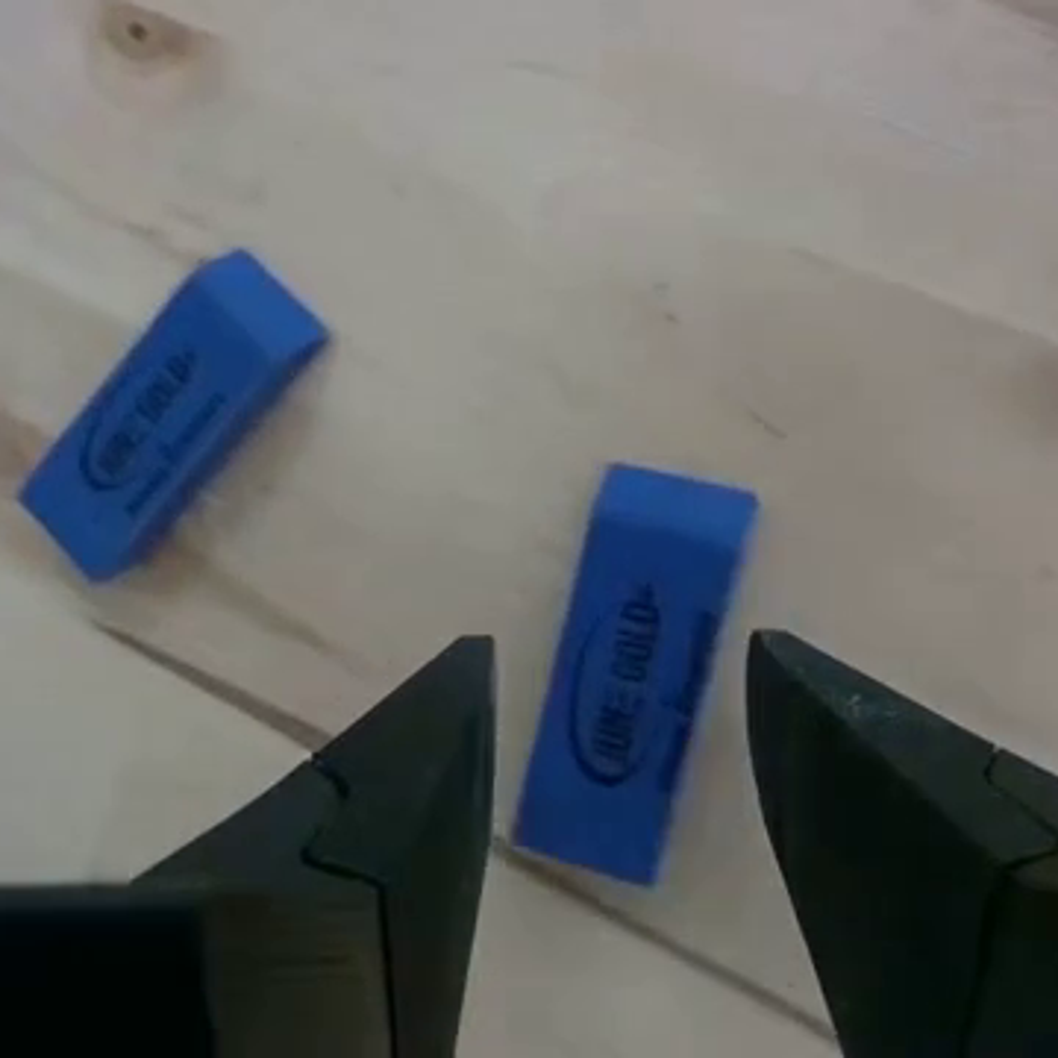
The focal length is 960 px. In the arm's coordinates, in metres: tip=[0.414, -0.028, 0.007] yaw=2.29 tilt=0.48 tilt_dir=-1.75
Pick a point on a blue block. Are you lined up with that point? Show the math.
Blue block: pixel (665, 539)
Where the gripper would land: (651, 676)
Error right in the picture: about 0.002 m
Error up in the picture: about 0.016 m
Picture right, in the arm's axes = (cos(yaw), sin(yaw)) = (cos(2.29), sin(2.29)) = (-0.659, 0.752)
Picture up, in the arm's axes = (-sin(yaw), cos(yaw)) = (-0.752, -0.659)
Move = error right * picture right + error up * picture up = 0.002 * (-0.659, 0.752) + 0.016 * (-0.752, -0.659) = (-0.013, -0.009) m
Goal = tip + move = (0.414, -0.028) + (-0.013, -0.009) = (0.401, -0.037) m
Length of the move = sqrt((-0.013)^2 + (-0.009)^2) = 0.016 m
Lined up (within 0.02 m)? 0.016 < 0.02, so yes
